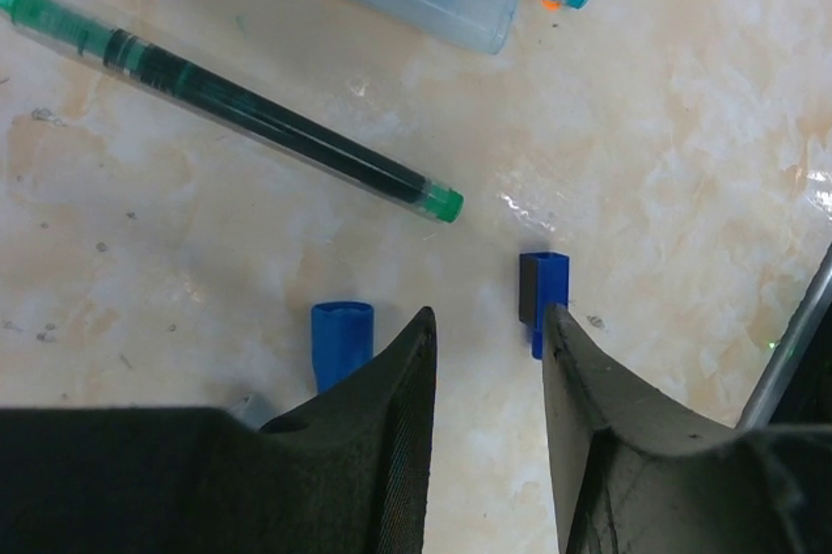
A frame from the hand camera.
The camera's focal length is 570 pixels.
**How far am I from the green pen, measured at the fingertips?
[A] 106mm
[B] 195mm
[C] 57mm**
[A]

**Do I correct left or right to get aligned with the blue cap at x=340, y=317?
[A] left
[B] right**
[A]

